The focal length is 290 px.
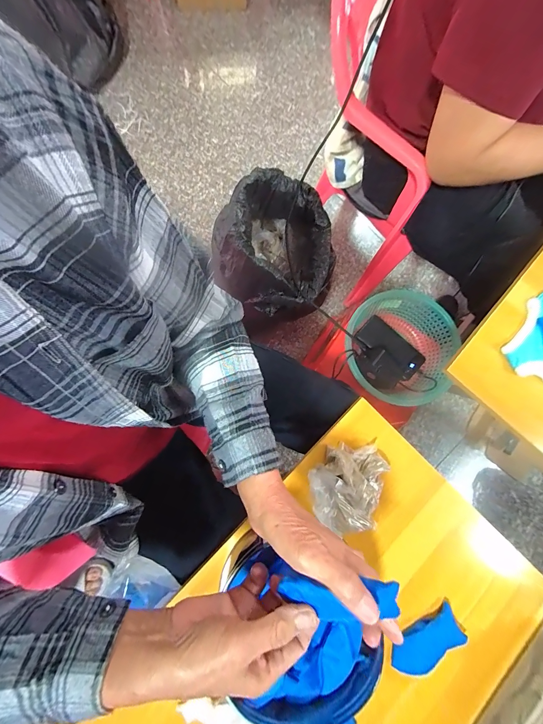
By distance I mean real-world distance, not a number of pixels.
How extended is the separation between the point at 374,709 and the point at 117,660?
1.226 feet

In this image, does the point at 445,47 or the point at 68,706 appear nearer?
the point at 68,706

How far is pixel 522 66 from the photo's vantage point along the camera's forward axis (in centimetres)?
35.8

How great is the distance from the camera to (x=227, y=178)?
1062mm

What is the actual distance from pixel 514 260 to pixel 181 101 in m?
1.286

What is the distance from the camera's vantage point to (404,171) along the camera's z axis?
54.8 cm

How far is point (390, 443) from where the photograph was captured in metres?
0.422

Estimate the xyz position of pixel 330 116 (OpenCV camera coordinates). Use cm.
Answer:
(23.1, -97.0, 114.1)

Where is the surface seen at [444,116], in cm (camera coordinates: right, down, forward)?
(26.2, -37.2, 43.7)

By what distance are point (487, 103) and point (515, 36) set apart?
60 millimetres

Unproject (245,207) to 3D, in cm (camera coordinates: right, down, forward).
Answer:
(-5.0, -29.7, 55.5)

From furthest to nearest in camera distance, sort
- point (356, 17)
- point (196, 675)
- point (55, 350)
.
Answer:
point (356, 17) → point (196, 675) → point (55, 350)

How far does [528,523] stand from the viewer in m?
0.913

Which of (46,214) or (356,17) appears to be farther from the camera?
(356,17)

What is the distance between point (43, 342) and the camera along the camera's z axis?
0.172 m

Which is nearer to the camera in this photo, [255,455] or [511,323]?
[255,455]

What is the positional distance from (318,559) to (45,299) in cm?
26.1

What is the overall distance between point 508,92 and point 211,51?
4.348 ft

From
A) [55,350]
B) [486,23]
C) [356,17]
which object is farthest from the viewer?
[356,17]

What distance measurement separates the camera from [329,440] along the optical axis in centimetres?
42.5

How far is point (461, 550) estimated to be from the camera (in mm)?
404

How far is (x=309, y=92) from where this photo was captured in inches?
45.72

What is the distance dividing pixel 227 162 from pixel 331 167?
1.873ft
